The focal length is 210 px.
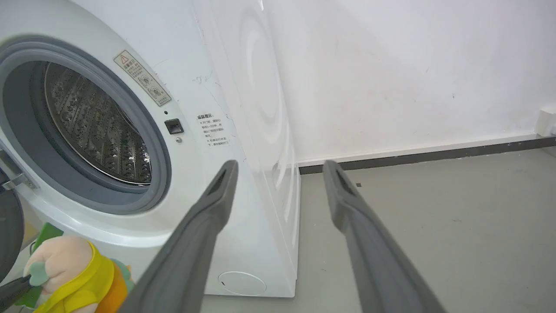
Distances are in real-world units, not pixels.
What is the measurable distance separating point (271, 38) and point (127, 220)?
2.106ft

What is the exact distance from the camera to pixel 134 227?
1.534ft

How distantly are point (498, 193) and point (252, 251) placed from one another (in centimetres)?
77.1

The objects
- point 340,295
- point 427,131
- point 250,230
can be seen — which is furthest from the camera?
point 427,131

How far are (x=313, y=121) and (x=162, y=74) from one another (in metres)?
0.62

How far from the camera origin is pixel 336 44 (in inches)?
26.40

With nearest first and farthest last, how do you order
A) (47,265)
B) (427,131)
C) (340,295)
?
(47,265) → (340,295) → (427,131)

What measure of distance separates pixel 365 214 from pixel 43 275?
0.36 m

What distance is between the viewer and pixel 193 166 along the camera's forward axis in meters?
0.35

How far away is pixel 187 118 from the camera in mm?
282

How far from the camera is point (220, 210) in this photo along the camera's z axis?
0.273 ft

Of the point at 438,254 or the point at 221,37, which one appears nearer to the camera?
the point at 221,37

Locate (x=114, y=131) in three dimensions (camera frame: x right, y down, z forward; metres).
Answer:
(-0.394, -0.058, 0.514)

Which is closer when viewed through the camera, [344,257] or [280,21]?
[344,257]

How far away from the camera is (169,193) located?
39.5 cm

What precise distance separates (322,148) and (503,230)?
22.75 inches

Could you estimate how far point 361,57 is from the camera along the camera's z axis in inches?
26.78

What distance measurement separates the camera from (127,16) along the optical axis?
0.745ft

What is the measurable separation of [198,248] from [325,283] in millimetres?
583

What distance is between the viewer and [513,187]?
63.7 centimetres

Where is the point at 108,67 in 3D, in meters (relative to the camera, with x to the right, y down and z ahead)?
(-0.225, -0.117, 0.281)

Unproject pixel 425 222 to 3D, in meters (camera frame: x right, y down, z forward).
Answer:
(0.439, 0.201, 0.619)

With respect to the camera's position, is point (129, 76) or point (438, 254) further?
point (438, 254)
